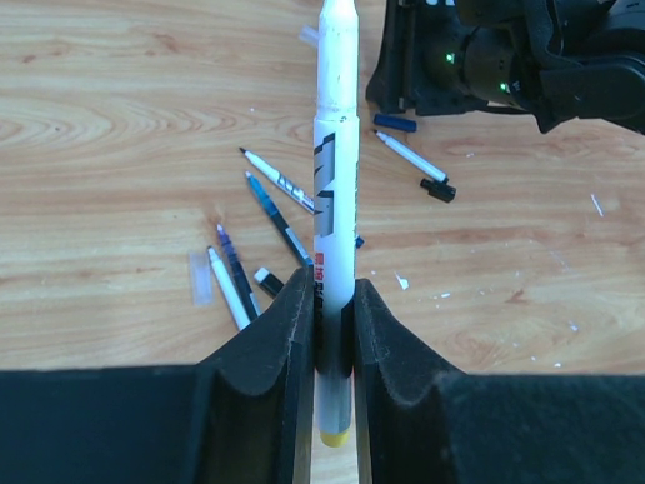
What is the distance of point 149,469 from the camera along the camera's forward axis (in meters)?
0.03

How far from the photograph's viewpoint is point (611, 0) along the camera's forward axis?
0.901 feet

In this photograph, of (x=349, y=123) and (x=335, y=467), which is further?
(x=335, y=467)

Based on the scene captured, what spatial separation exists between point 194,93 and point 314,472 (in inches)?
12.97

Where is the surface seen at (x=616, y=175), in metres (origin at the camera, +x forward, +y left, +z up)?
(0.536, -0.333, 0.075)

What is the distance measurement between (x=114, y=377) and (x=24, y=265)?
0.38 metres

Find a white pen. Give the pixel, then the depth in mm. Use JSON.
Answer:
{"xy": [333, 158], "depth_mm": 105}

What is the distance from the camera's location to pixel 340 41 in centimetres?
9.5

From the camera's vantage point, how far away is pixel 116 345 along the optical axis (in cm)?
36.0

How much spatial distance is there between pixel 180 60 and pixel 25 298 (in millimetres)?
237

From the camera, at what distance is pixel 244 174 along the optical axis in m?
0.42

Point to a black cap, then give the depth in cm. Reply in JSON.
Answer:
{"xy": [268, 283], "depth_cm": 39.0}

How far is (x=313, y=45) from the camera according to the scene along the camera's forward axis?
482mm

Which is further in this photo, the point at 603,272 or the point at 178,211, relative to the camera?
the point at 603,272

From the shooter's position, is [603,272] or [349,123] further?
[603,272]

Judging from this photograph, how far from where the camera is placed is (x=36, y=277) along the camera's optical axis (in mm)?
360

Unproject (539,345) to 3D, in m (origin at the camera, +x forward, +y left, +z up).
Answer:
(0.447, -0.201, -0.096)

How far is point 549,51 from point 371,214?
0.700 ft

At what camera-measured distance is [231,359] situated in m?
0.08
